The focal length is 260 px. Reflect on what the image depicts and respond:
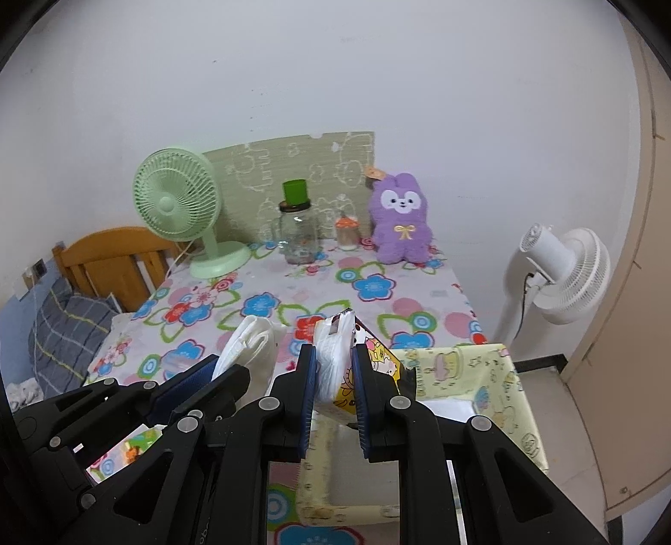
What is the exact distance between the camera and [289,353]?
14.69 inches

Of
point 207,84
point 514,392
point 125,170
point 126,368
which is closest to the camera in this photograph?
point 514,392

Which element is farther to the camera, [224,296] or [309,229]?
[309,229]

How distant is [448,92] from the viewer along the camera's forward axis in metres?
0.49

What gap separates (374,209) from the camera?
586 millimetres

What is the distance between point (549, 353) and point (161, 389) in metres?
1.49

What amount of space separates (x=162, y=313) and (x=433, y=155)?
728 mm

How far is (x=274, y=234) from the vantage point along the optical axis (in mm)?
721

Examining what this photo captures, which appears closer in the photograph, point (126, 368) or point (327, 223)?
point (126, 368)

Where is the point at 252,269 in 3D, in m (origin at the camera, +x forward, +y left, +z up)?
(0.598, 0.193, 0.007)

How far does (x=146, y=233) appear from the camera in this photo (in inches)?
27.23

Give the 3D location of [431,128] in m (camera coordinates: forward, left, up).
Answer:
(0.545, -0.232, 0.353)

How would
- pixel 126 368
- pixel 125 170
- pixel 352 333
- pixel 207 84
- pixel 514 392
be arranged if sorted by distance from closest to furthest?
pixel 352 333 < pixel 514 392 < pixel 126 368 < pixel 207 84 < pixel 125 170

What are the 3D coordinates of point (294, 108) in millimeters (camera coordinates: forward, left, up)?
(544, 97, 396)

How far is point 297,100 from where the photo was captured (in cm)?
53.2

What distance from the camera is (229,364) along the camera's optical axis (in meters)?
0.12

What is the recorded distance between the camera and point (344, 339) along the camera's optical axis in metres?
0.12

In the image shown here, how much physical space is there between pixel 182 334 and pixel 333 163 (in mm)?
510

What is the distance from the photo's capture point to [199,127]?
1.847 feet

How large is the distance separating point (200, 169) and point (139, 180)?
153mm

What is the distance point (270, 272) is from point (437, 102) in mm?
573

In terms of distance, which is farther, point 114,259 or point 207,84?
point 114,259

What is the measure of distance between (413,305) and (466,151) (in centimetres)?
43.2
